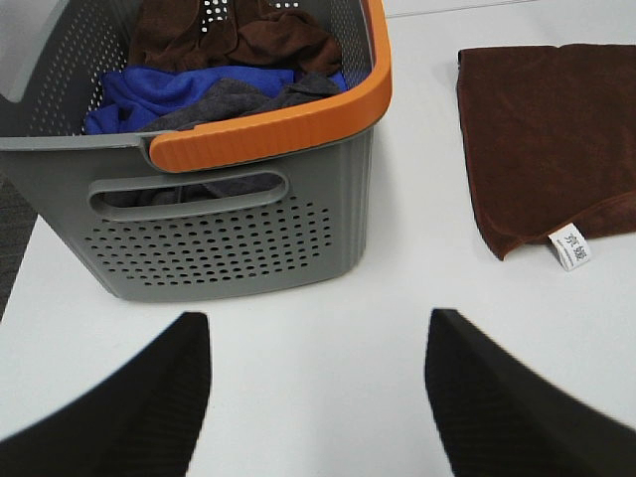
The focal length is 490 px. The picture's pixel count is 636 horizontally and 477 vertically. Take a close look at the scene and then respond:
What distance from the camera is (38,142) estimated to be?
0.27 metres

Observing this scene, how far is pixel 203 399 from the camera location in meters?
0.11

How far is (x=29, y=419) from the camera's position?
36.4 cm

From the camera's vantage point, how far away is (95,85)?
0.48 metres

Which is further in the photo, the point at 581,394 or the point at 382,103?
the point at 581,394

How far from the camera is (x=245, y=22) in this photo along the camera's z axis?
0.56 m

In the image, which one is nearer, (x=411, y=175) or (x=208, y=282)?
(x=208, y=282)

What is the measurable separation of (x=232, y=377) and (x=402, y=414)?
129 millimetres

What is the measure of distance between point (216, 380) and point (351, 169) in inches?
7.50

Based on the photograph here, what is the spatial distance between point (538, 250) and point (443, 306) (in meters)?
0.10

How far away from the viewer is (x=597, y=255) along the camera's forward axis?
42.1 centimetres

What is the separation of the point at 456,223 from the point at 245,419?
24.9cm

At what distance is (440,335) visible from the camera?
0.354 feet

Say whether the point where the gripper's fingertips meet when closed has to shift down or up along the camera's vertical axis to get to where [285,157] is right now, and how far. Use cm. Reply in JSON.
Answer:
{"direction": "up", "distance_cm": 6.7}

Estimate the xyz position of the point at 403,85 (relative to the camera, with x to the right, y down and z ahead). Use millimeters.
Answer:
(106, -158, 595)

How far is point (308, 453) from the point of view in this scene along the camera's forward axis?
335 millimetres

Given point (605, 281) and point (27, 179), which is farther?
point (605, 281)

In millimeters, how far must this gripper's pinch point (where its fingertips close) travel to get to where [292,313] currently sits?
290

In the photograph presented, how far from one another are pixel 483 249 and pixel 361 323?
0.427 feet

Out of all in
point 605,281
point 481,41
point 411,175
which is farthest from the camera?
point 481,41

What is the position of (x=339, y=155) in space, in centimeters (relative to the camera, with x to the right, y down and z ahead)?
(1.4, -3.8, 30.3)

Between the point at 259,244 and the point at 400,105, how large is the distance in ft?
0.97

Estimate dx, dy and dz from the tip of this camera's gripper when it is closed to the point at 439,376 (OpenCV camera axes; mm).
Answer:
(28, 4, -11)

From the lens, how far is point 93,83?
47.9cm

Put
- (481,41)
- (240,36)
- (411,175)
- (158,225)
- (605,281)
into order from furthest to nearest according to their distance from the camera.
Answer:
(481,41), (240,36), (411,175), (605,281), (158,225)

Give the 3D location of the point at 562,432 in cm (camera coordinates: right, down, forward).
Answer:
(3.4, 3.0, 6.9)

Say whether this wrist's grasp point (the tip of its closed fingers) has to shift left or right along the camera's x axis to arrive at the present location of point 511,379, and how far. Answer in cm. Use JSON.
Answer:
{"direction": "right", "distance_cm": 3.4}
